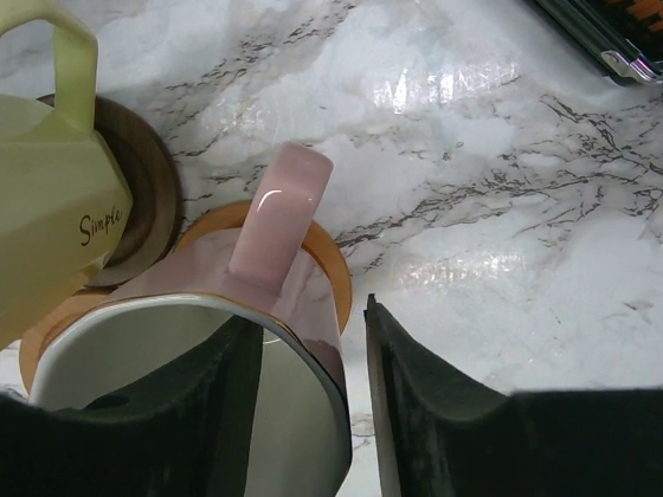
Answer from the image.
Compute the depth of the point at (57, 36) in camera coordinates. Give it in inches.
Roughly 5.2in
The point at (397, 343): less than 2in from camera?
No
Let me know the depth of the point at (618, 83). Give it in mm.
Roughly 184mm
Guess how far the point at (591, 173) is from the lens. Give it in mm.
Roughly 213mm
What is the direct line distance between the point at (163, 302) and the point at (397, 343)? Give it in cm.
Roughly 5.4cm
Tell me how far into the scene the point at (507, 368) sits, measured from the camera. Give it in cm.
Roughly 24.0cm
